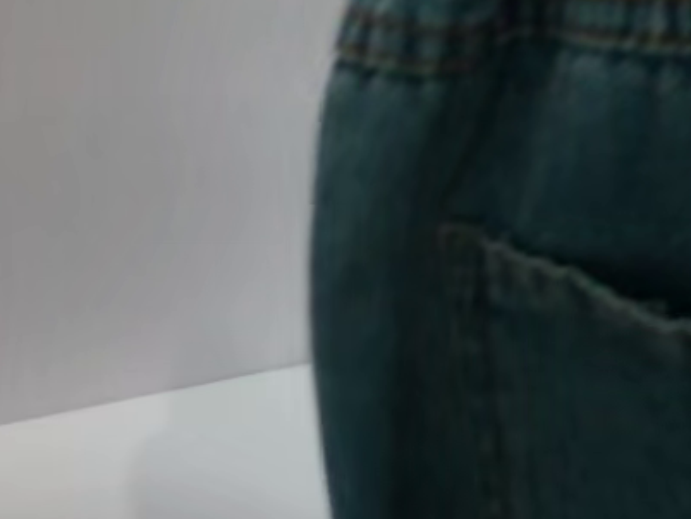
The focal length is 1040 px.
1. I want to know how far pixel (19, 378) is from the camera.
around 33.9 centimeters
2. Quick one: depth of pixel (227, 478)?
around 33.2 centimeters
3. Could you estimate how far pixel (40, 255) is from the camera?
around 31.7 centimeters
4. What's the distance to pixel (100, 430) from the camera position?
around 34.8 centimeters
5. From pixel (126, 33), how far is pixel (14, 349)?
around 10.7 centimeters
